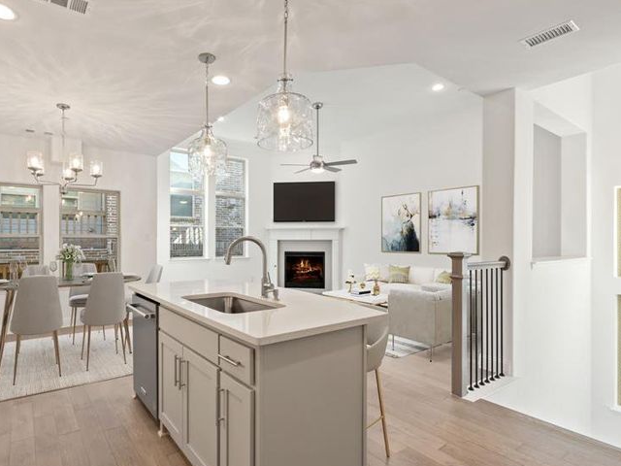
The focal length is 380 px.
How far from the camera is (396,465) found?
2.15m

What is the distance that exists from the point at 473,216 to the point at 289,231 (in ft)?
11.3

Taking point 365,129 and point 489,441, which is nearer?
point 489,441

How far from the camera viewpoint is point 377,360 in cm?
210

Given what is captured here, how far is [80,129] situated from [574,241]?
22.1 feet

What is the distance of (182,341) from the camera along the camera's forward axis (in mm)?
1955

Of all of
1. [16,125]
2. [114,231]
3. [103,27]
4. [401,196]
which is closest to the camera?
[103,27]

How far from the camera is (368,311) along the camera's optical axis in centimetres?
192

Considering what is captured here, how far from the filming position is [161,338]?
2.22m

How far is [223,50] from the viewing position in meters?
2.69

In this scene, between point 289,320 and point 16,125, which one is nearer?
point 289,320

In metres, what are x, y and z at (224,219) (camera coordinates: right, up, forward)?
(-1.76, 0.26, 7.42)

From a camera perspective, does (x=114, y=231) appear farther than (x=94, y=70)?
Yes

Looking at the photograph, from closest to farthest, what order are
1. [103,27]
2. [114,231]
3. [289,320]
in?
[289,320] < [103,27] < [114,231]

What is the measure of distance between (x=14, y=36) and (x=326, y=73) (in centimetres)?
310

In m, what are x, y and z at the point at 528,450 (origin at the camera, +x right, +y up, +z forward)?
(1.28, -1.31, 2.41)

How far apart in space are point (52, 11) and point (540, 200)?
5.88m

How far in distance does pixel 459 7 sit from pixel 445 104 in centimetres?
383

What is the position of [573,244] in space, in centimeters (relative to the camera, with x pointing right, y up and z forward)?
(358, -17, 571)

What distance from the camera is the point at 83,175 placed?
5148 millimetres

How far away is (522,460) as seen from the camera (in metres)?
2.30

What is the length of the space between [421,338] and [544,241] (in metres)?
2.62

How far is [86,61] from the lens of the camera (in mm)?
2727
